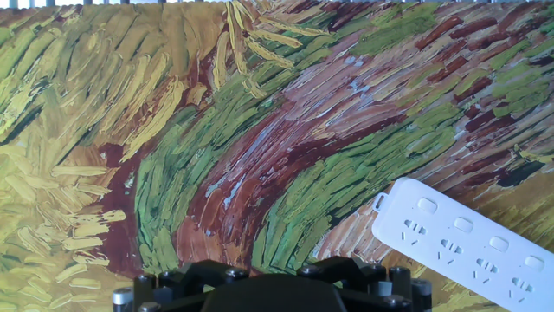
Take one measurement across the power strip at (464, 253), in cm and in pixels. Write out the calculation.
Physical size ≈ 7.1 cm
Endpoints: (451, 279), (484, 217)
Apparent size = √((484 − 451)² + (279 − 217)²) = 70 px
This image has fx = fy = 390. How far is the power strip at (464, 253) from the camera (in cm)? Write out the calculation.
Distance from the camera = focal length × physical size ÷ apparent size = 390 × 7.1 ÷ 70 = 39.6 cm
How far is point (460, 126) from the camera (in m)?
0.424
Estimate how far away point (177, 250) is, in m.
0.419
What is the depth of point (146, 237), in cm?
41.9
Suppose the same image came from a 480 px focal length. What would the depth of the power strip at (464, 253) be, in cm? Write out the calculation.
Distance from the camera = focal length × physical size ÷ apparent size = 480 × 7.1 ÷ 70 = 48.7 cm
